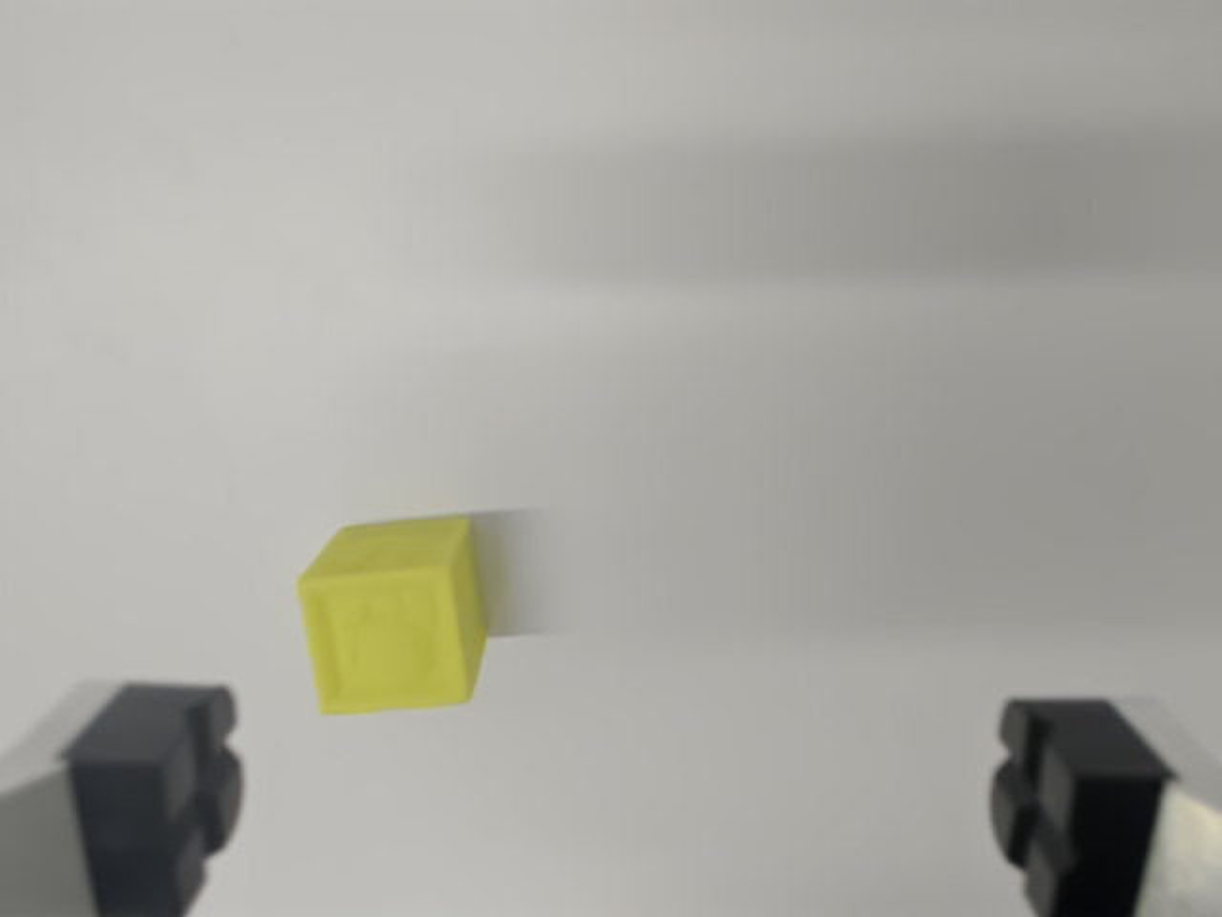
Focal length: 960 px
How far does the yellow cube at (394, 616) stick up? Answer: Approx. 49 millimeters
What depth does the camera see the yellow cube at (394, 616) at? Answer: Approx. 350 millimeters
